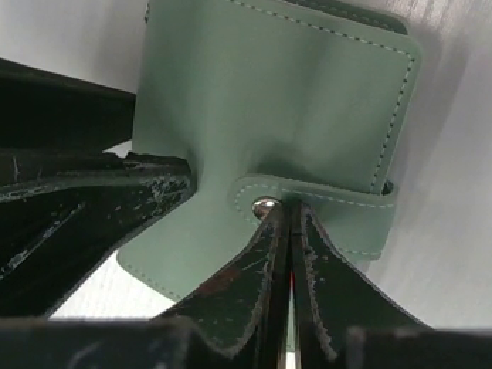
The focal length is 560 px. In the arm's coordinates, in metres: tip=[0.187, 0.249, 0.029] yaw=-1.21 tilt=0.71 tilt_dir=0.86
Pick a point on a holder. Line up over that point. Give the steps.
Holder: at (278, 94)
Going straight down, the gripper lands at: (319, 191)
Gap right in the image ≈ -0.004 m
Gap up in the image ≈ 0.032 m
Image right, in the arm's axes = (cos(yaw), sin(yaw)) = (cos(-1.21), sin(-1.21)) = (0.353, -0.936)
Image up, in the arm's axes = (-sin(yaw), cos(yaw)) = (0.936, 0.353)
Move = gap right · image right + gap up · image up = -0.004 · (0.353, -0.936) + 0.032 · (0.936, 0.353) = (0.029, 0.015) m
Target = tip + move = (0.187, 0.249) + (0.029, 0.015) = (0.216, 0.264) m
Length of the move = √(0.029² + 0.015²) = 0.033 m
Lined up to begin with (within 0.02 m)? 0.033 ≥ 0.02, so no
